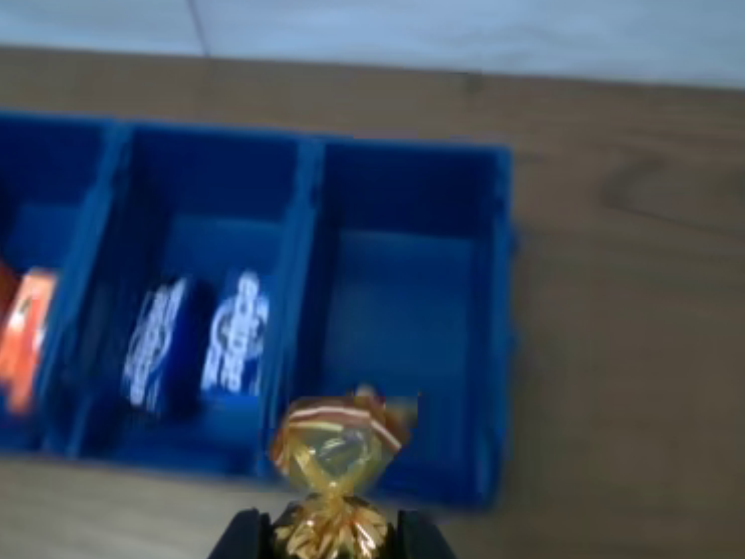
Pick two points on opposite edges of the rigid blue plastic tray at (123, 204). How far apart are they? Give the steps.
True size ~ 16.9 cm
Opposite edges: (161, 467), (185, 128)
Size in pixels = sqrt((185 - 161)**2 + (467 - 128)**2) = 340 px
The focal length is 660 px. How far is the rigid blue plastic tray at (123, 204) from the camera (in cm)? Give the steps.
Distance = focal length * true size / size in pixels = 660 * 16.9 / 340 = 32.8 cm
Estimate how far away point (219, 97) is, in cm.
44.4
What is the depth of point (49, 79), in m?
0.45
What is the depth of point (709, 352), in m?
0.37
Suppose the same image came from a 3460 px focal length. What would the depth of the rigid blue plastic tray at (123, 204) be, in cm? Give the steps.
Distance = focal length * true size / size in pixels = 3460 * 16.9 / 340 = 172.0 cm
